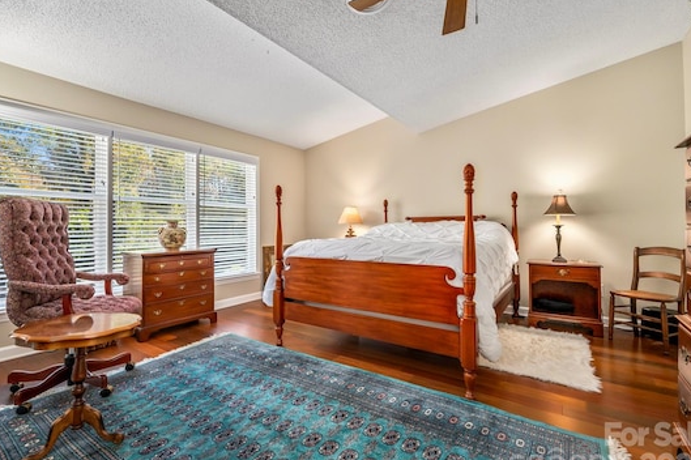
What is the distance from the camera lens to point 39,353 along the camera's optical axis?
274 centimetres

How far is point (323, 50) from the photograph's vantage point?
8.42 ft

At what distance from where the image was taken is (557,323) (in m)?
3.87

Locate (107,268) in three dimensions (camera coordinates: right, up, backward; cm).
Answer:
(-252, -40, -322)

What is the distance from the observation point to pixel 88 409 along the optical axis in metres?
1.60

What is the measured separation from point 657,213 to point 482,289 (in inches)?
107

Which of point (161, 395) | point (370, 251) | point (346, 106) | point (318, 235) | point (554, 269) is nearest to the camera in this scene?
point (161, 395)

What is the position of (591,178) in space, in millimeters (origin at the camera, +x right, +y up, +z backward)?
(2724, 587, -3822)

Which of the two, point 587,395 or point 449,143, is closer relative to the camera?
point 587,395

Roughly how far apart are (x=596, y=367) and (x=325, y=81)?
360 cm

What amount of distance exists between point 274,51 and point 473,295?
8.74ft

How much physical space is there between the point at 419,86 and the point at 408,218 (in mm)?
1926

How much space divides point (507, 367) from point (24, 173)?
14.5ft

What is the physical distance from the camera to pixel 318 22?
88.4 inches

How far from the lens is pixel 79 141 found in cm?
300

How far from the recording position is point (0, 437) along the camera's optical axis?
1.60 m

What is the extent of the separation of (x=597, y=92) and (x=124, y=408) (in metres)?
5.23

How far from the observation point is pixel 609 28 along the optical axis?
2953 mm

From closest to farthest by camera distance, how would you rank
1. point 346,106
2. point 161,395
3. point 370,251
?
point 161,395, point 370,251, point 346,106

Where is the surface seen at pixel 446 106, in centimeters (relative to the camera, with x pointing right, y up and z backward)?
(121, 152, -402)

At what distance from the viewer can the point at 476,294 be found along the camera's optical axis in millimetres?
2193

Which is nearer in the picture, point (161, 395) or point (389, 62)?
point (161, 395)

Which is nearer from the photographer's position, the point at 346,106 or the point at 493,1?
the point at 493,1
